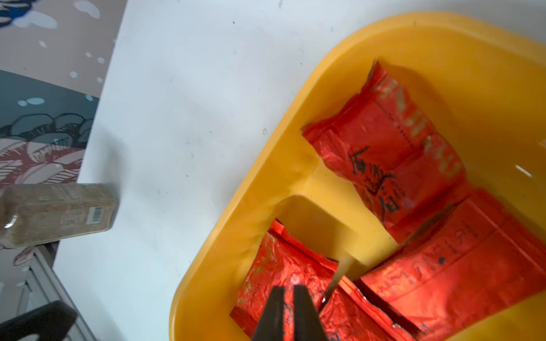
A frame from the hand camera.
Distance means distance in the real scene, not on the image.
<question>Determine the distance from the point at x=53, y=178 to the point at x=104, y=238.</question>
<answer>~6.3 in</answer>
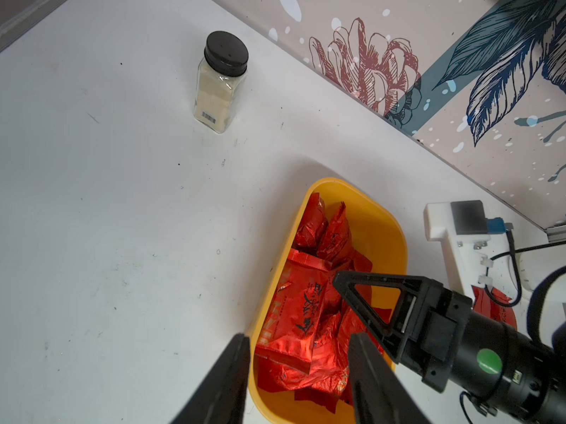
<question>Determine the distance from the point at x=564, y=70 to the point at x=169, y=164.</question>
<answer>~25.6 in</answer>
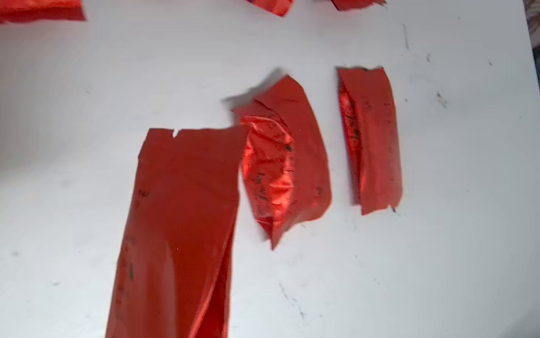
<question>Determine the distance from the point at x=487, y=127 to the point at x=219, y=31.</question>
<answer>~12.5 in</answer>
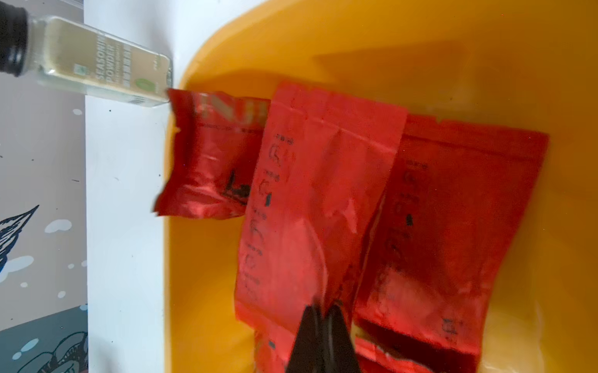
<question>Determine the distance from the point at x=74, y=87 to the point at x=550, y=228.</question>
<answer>~12.1 in</answer>
